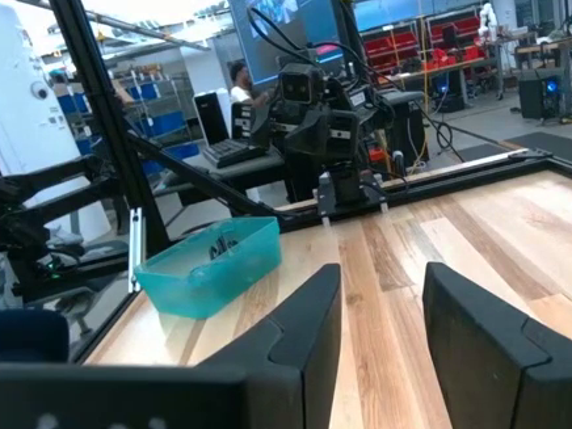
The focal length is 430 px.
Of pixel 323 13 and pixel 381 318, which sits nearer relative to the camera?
pixel 381 318

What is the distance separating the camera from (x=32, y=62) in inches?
136.50

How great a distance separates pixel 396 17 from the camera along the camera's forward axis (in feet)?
13.566

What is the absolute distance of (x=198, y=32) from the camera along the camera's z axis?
4466mm

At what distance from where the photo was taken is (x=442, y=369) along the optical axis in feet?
0.276

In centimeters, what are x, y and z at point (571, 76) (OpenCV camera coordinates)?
(268.5, -130.1, 361.9)

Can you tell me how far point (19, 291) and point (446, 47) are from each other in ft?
14.471

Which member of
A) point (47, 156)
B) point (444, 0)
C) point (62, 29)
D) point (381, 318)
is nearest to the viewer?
point (381, 318)

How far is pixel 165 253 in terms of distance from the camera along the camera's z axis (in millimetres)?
654

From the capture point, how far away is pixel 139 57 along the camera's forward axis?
4.439m

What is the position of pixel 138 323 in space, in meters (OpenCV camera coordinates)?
(-0.193, 0.145, 0.592)

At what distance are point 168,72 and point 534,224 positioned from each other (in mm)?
4525

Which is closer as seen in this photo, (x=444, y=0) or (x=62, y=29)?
(x=62, y=29)

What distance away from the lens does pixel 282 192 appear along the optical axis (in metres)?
1.180

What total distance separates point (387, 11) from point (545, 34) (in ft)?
5.289

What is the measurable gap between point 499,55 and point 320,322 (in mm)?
4862

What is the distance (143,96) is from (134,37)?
0.577 m

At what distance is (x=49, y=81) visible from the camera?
3.551m

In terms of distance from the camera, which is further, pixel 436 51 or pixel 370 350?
pixel 436 51

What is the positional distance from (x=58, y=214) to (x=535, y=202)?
85.2cm

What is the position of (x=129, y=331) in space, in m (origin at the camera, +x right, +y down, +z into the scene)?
(-0.200, 0.152, 0.578)

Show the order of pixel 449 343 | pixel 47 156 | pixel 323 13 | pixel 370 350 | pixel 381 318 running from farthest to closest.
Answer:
pixel 47 156, pixel 323 13, pixel 381 318, pixel 370 350, pixel 449 343

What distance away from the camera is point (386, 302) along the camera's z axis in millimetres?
461
